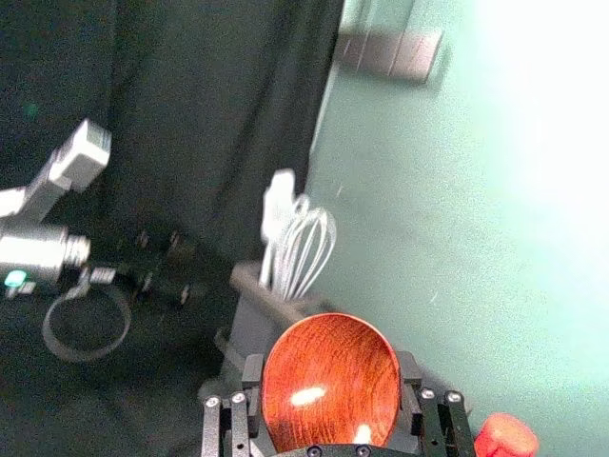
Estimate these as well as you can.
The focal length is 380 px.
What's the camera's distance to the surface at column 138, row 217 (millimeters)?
866 millimeters

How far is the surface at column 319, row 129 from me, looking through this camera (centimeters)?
98.6 centimeters

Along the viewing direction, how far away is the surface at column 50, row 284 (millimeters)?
379 millimeters

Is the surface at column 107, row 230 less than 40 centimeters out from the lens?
No

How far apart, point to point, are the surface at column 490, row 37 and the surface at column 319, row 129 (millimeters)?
431 millimeters

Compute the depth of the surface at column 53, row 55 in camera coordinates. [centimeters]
64.0 centimeters

